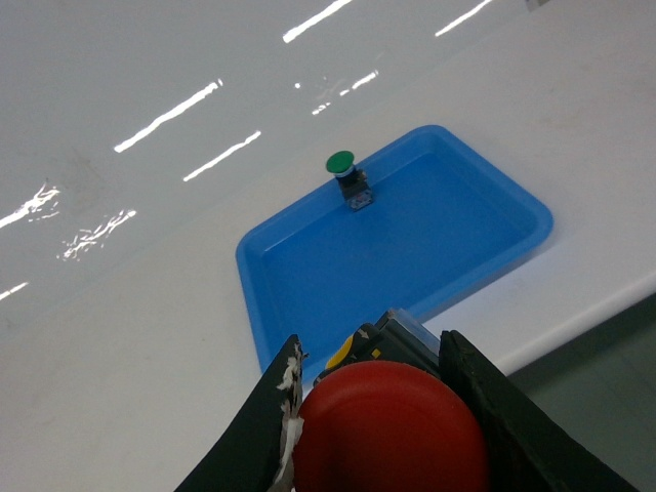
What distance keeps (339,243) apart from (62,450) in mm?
444

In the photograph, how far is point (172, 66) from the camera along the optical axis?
64.7cm

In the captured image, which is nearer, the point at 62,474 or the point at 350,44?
the point at 62,474

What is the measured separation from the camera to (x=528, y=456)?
0.065m

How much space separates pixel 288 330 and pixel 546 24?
61.7cm

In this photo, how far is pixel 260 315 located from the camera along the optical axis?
0.472 meters

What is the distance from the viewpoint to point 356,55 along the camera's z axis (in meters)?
0.688

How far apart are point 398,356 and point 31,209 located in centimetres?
80.6

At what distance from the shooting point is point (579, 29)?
599 mm

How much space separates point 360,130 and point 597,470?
2.192ft

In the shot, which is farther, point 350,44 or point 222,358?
point 350,44

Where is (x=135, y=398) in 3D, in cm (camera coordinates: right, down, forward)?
(-25.7, 18.2, 52.4)

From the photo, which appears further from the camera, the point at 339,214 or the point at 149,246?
the point at 149,246

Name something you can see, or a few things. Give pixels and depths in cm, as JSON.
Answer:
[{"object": "red button", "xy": [391, 431], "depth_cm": 7.3}]

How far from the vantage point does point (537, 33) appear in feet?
2.101

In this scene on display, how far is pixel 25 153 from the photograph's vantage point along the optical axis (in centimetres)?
66.2

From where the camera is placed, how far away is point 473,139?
0.546 metres

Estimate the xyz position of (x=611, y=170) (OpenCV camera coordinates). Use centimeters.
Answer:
(28.3, -8.9, 42.5)
